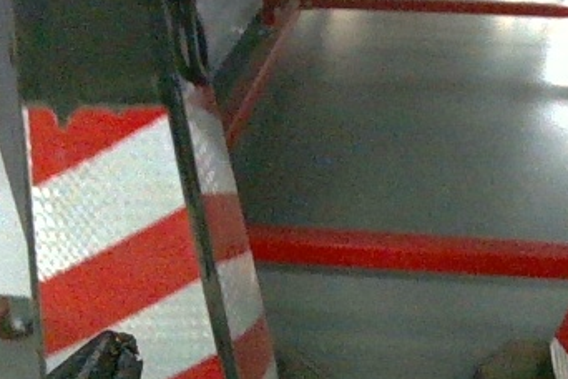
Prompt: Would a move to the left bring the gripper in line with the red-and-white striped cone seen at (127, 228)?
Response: Yes

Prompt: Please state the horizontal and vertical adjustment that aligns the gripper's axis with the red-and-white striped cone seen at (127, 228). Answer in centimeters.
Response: 16.2 centimeters to the left, 18.1 centimeters down

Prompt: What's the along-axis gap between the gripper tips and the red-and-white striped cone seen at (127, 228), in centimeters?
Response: About 32.4 centimeters

